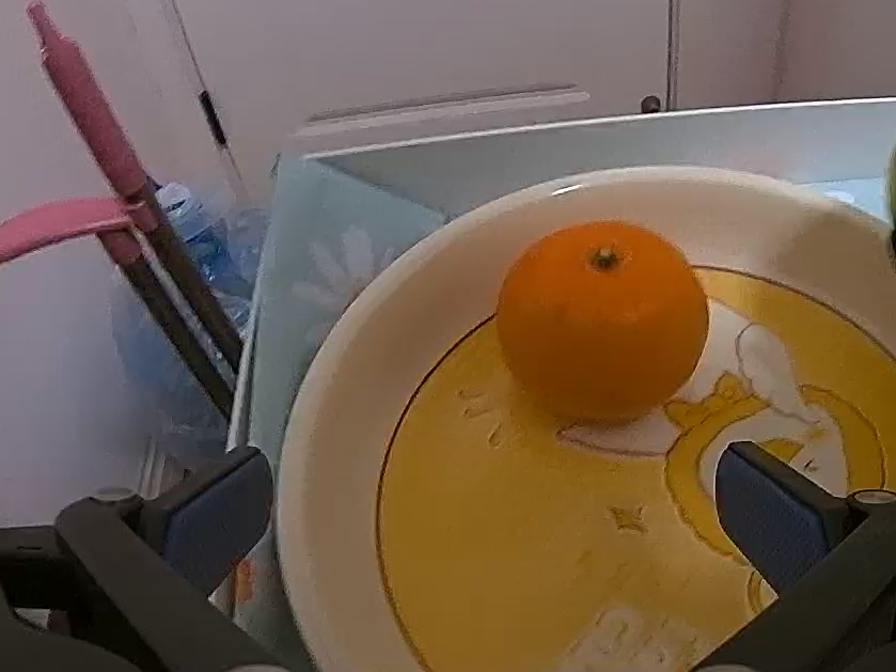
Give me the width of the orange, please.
Approx. 0.056 m
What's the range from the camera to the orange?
Approx. 0.196 m
